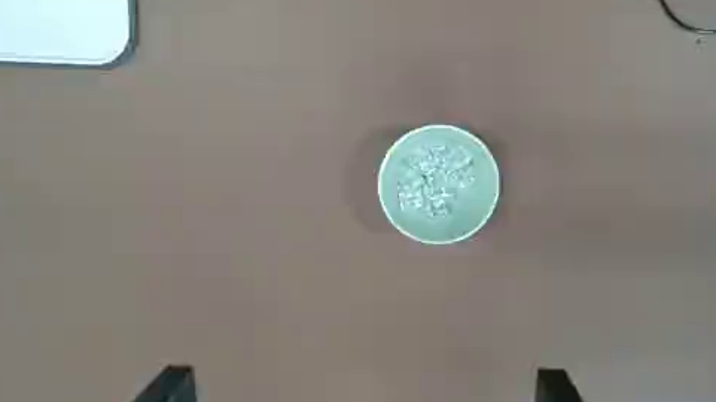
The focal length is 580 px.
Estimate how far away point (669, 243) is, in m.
0.64
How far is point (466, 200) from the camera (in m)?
0.61
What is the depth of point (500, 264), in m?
0.64
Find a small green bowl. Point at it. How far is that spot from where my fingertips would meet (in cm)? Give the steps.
Where the fingertips would meet: pixel (369, 377), depth ≈ 15.6 cm
Small green bowl: pixel (475, 203), depth ≈ 60.9 cm
Ahead = object depth - fingertip depth = 60.9 - 15.6 = 45.3 cm
Right of the fingertips ≈ 8.8 cm
Down from the fingertips ≈ -3.7 cm
Total distance = √(ahead² + right² + down²) = √(45.3² + 8.8² + (-3.7)²) = 46.3 cm
